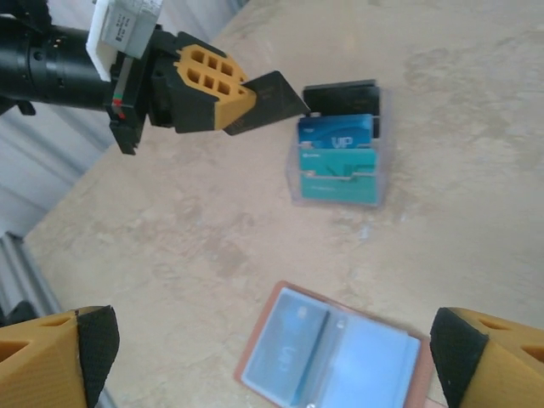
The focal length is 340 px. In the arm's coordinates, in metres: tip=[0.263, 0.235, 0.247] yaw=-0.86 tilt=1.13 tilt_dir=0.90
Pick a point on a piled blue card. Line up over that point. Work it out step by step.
Piled blue card: pixel (336, 132)
Spot straight below the gripper: (380, 400)
Gap right in the image ≈ 0.005 m, ignoring height (the point only appears left of the landing spot because of the viewpoint)
Gap up in the image ≈ 0.252 m
Image right, in the arm's axes = (cos(yaw), sin(yaw)) = (cos(-0.86), sin(-0.86)) = (0.652, -0.758)
Image up, in the arm's axes = (-sin(yaw), cos(yaw)) = (0.758, 0.652)
Move = gap right × image right + gap up × image up = 0.005 × (0.652, -0.758) + 0.252 × (0.758, 0.652) = (0.194, 0.161) m
Target = tip + move = (0.263, 0.235) + (0.194, 0.161) = (0.457, 0.396) m
Distance to move = √(0.194² + 0.161²) = 0.252 m
Lined up before the move (within 0.02 m)? 0.252 ≥ 0.02, so no
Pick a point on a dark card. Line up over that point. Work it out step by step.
Dark card: pixel (272, 99)
Spot straight below the gripper: (380, 400)
Gap right in the image ≈ -0.027 m
Gap up in the image ≈ 0.194 m
Image right, in the arm's axes = (cos(yaw), sin(yaw)) = (cos(-0.86), sin(-0.86)) = (0.652, -0.758)
Image up, in the arm's axes = (-sin(yaw), cos(yaw)) = (0.758, 0.652)
Move = gap right × image right + gap up × image up = -0.027 × (0.652, -0.758) + 0.194 × (0.758, 0.652) = (0.129, 0.147) m
Target = tip + move = (0.263, 0.235) + (0.129, 0.147) = (0.392, 0.382) m
Distance to move = √(0.129² + 0.147²) = 0.196 m
Lined up before the move (within 0.02 m)? 0.196 ≥ 0.02, so no
